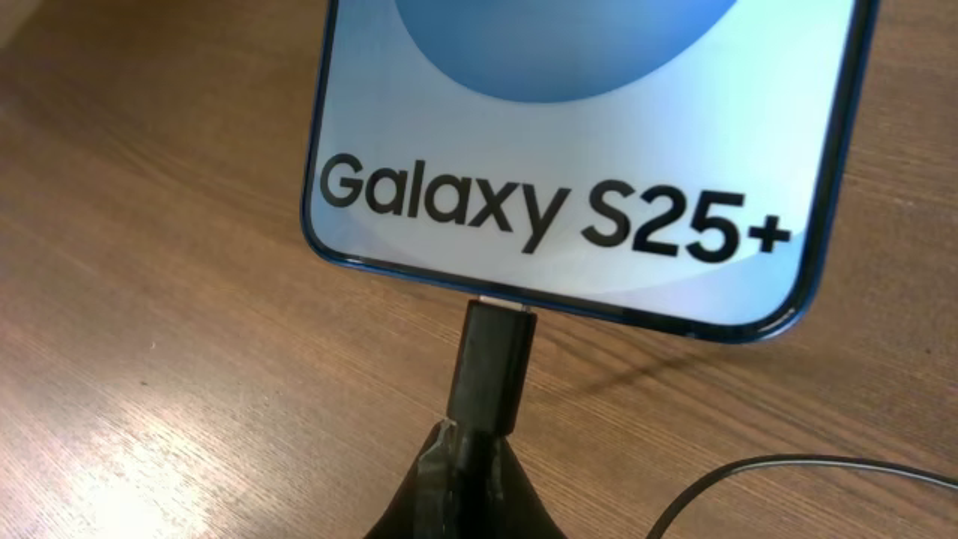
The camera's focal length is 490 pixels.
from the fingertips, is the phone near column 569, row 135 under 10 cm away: yep
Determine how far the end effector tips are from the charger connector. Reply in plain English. 2.3 cm, roughly.
